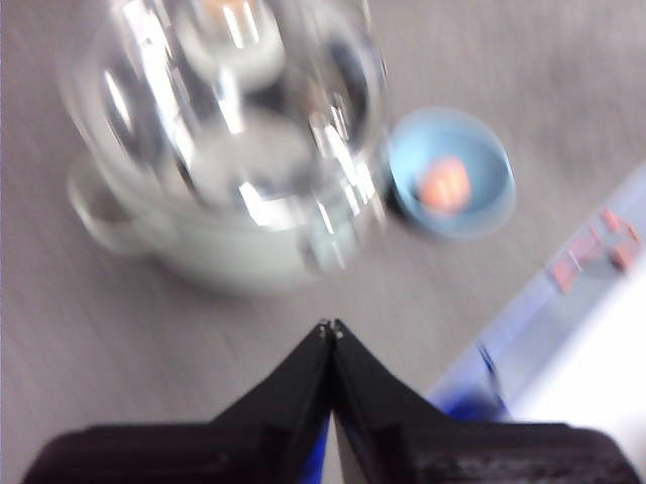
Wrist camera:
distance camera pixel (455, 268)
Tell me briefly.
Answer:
The z-distance from the camera to pixel (455, 268) is 457 mm.
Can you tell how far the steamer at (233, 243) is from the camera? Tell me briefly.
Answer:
The estimated depth of the steamer at (233, 243) from the camera is 340 mm.
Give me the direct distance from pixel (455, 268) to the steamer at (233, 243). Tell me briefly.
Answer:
Taking depth into account, pixel (455, 268) and the steamer at (233, 243) are 230 mm apart.
